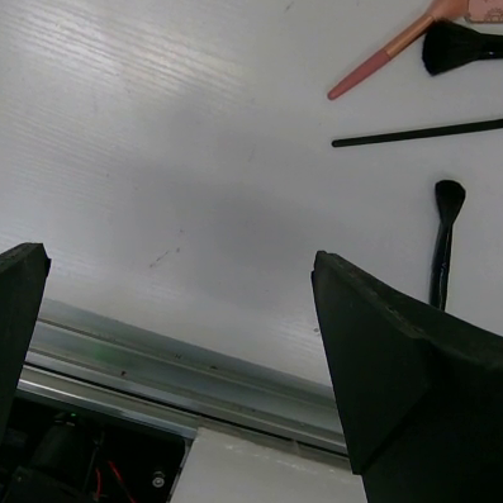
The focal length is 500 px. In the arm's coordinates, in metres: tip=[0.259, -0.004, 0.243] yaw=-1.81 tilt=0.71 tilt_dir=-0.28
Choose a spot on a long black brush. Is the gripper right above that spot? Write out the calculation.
Long black brush: pixel (454, 46)
Spot straight below the gripper: (178, 172)
Gap right in the picture ≈ 0.198 m
Gap up in the picture ≈ 0.096 m
Picture right, in the arm's axes = (cos(yaw), sin(yaw)) = (cos(-1.81), sin(-1.81)) = (-0.237, -0.972)
Picture up, in the arm's axes = (-sin(yaw), cos(yaw)) = (0.972, -0.237)
Move = gap right × picture right + gap up × picture up = 0.198 × (-0.237, -0.972) + 0.096 × (0.972, -0.237) = (0.046, -0.215) m
New position = tip + move = (0.259, -0.004) + (0.046, -0.215) = (0.305, -0.219) m
Length of the move = √(0.046² + (-0.215)²) = 0.220 m
Lined up (within 0.02 m)? 0.220 ≥ 0.02, so no
